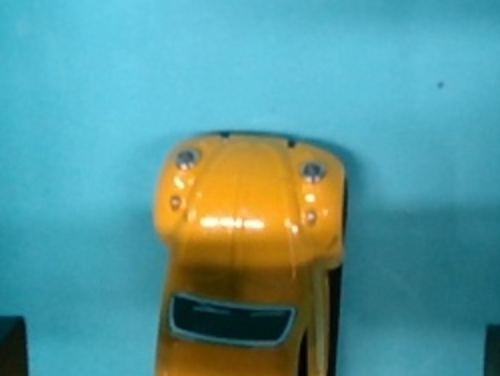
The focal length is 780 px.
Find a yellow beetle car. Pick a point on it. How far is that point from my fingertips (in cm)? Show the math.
Where the fingertips would meet: pixel (257, 367), depth ≈ 16.4 cm
Yellow beetle car: pixel (241, 337), depth ≈ 18.1 cm
Forward = object depth - fingertip depth = 18.1 - 16.4 = 1.7 cm
Right of the fingertips ≈ -0.5 cm
Down from the fingertips ≈ -0.1 cm
Straight-line distance = √(forward² + right² + down²) = √(1.7² + (-0.5)² + (-0.1)²) = 1.8 cm
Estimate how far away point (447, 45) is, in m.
0.198
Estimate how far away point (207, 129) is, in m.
0.212
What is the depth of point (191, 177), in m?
0.193
